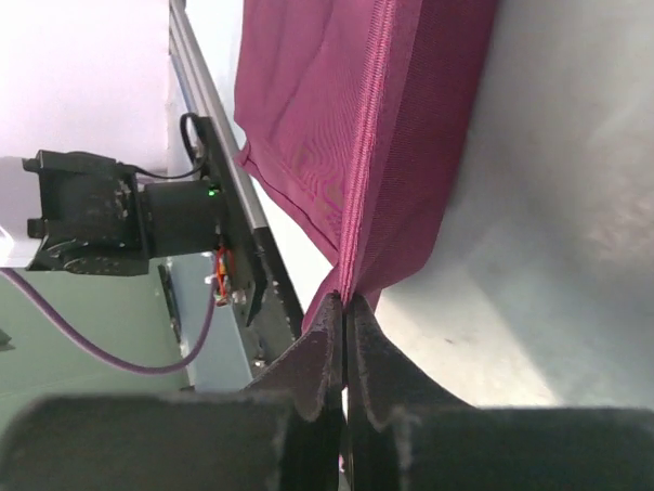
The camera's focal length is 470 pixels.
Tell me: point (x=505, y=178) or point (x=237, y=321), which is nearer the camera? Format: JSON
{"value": "point (x=505, y=178)"}
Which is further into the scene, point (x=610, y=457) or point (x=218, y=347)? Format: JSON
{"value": "point (x=218, y=347)"}
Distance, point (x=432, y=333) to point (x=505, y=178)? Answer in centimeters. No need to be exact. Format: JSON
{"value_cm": 7}
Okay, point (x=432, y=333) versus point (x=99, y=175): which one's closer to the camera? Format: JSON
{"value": "point (x=432, y=333)"}
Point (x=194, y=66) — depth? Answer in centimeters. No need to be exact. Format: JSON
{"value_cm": 48}
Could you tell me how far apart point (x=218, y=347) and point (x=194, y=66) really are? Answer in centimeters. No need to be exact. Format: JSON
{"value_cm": 31}
